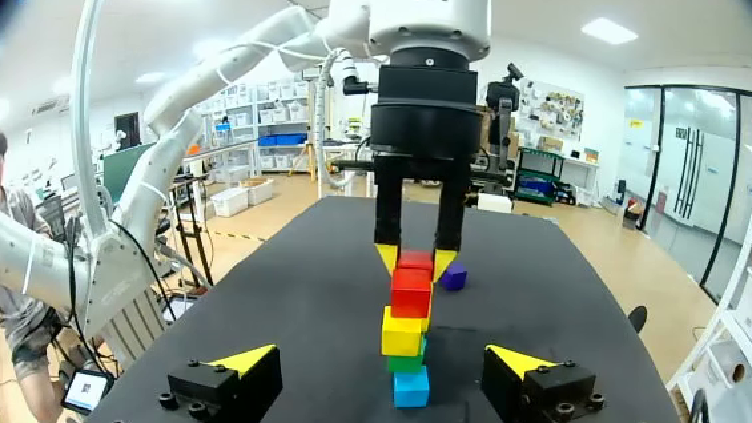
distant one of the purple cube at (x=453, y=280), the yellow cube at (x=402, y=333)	The purple cube
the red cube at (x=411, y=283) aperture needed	2.9 cm
